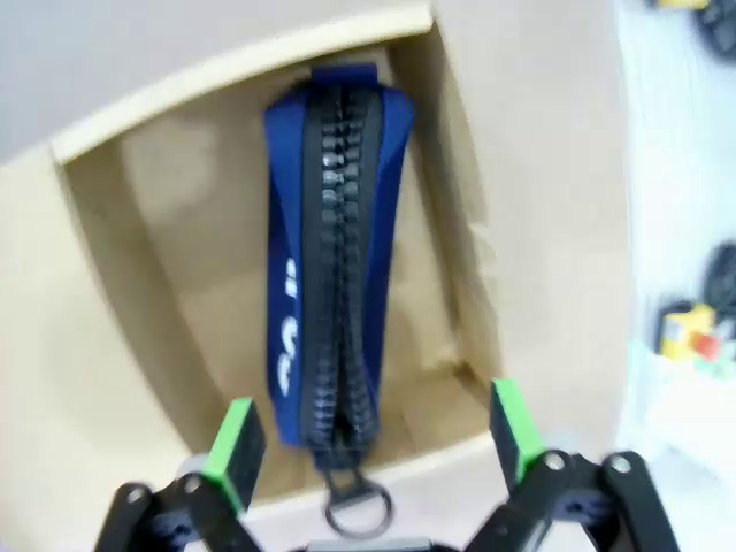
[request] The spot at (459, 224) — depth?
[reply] About 8.9 inches
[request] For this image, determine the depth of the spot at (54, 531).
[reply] About 7.6 inches
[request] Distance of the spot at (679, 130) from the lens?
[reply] About 17.2 inches
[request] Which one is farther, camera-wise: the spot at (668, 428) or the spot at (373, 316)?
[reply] The spot at (668, 428)
